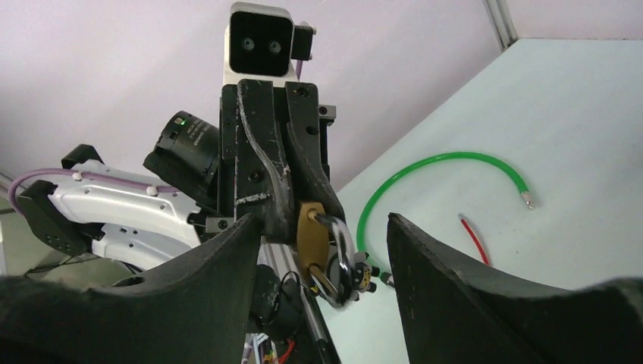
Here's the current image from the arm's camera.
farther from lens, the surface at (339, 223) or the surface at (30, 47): the surface at (30, 47)
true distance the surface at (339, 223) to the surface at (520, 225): 41 cm
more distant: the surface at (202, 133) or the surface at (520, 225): the surface at (520, 225)
